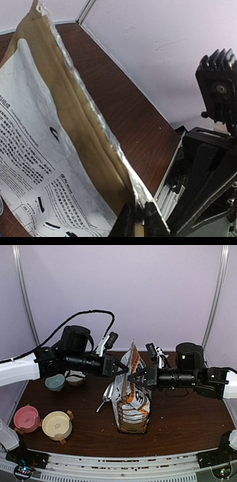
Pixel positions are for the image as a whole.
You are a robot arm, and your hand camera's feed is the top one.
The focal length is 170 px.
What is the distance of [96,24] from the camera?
694mm

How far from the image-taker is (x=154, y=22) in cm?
56.5

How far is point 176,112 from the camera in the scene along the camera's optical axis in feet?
2.300

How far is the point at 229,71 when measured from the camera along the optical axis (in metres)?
0.086

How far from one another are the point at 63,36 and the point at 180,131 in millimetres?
633

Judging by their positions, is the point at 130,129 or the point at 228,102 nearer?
the point at 228,102

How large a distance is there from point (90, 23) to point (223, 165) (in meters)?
0.804

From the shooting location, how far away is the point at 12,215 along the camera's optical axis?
9.29 inches

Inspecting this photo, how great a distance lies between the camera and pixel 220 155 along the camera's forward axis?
0.122 metres

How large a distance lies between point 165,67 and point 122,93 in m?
0.216

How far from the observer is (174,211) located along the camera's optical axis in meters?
0.098

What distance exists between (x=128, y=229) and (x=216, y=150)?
9.8 cm

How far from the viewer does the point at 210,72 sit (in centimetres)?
9.9

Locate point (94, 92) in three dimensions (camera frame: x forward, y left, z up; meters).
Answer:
(0.517, 0.076, 0.081)

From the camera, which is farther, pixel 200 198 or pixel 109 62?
pixel 109 62

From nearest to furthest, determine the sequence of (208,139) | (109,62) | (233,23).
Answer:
(208,139) → (233,23) → (109,62)

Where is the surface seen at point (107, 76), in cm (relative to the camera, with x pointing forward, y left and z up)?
(59.1, 4.3, 15.1)
